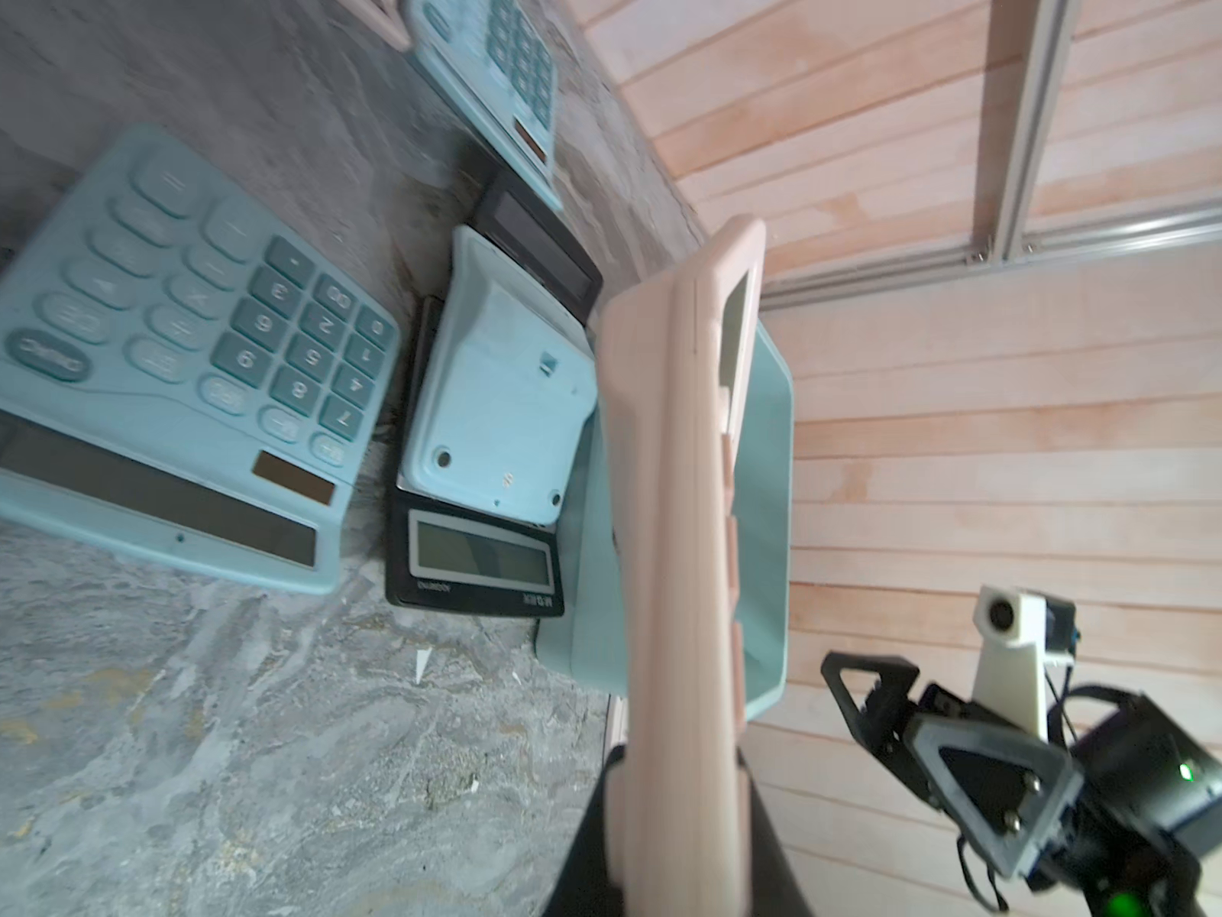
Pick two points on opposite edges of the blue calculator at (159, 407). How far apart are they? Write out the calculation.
True span ≈ 14.4 cm
Edges: (122, 552), (220, 173)
Span in pixels = √((220 - 122)² + (552 - 173)²) = 391 px
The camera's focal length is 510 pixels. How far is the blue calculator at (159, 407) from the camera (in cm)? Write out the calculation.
Distance = focal length · true span / span in pixels = 510 · 14.4 / 391 = 18.8 cm
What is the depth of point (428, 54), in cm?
26.4
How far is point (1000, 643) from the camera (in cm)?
29.6
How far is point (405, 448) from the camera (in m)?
0.255
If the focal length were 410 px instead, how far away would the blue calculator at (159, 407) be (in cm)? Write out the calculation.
Distance = focal length · true span / span in pixels = 410 · 14.4 / 391 = 15.1 cm
